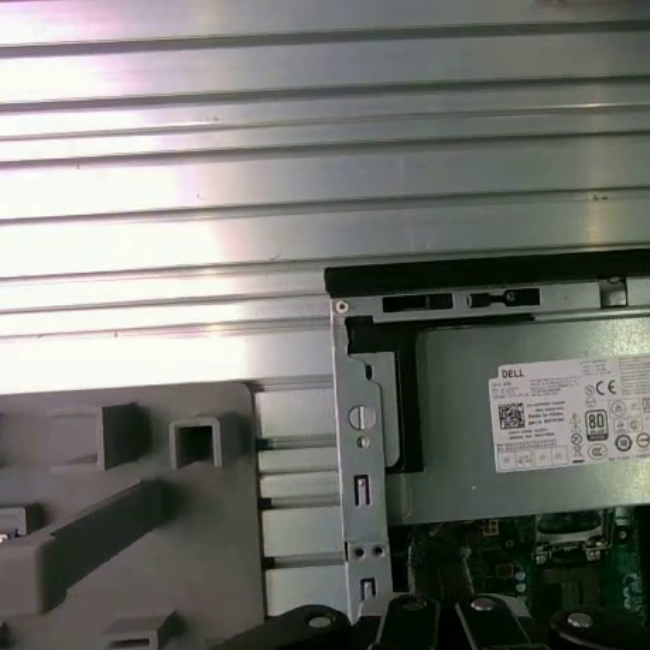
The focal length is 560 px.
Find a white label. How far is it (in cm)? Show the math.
Pixel: (588, 410)
Opposite edges: (584, 359), (593, 462)
Apparent size = sqrt((593 - 584)^2 + (462 - 359)^2) = 103 px
True size ≈ 4.1 cm
Depth = focal length * true size / apparent size = 560 * 4.1 / 103 = 22.3 cm
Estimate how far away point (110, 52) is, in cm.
38.4
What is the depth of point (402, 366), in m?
0.211
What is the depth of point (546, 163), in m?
0.390
